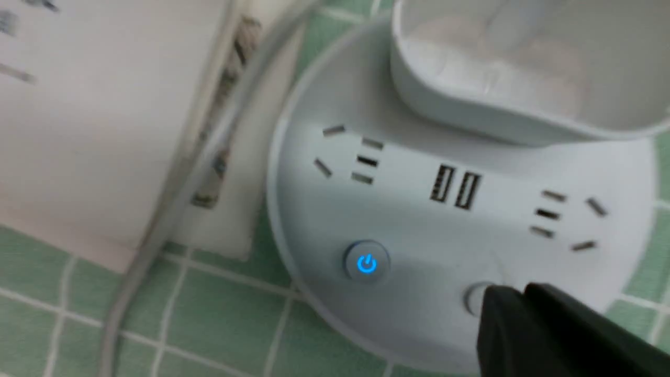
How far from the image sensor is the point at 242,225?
0.642 ft

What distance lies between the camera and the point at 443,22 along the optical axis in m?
0.165

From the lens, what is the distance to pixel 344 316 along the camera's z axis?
0.562 feet

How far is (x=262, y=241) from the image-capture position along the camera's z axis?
197mm

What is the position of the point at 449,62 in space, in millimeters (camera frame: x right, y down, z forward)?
(36, -47, 166)

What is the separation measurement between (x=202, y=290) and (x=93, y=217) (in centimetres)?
5.5

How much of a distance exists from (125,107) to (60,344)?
11.6 centimetres

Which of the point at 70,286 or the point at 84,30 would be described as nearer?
the point at 84,30

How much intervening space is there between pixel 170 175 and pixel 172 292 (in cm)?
6.1

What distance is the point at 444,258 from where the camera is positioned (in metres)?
0.165

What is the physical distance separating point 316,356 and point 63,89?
0.139m

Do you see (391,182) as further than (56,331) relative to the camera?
No

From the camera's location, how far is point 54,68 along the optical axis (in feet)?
0.544

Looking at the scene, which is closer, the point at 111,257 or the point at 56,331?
the point at 111,257

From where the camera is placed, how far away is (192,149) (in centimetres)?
17.2

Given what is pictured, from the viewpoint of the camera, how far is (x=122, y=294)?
0.176 metres

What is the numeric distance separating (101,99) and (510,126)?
0.443 feet

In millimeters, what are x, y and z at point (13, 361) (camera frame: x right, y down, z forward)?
(-148, 73, 212)

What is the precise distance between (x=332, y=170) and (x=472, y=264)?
5.8 cm

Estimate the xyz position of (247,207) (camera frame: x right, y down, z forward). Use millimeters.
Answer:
(-40, 4, 195)

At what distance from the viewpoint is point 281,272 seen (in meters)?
0.198
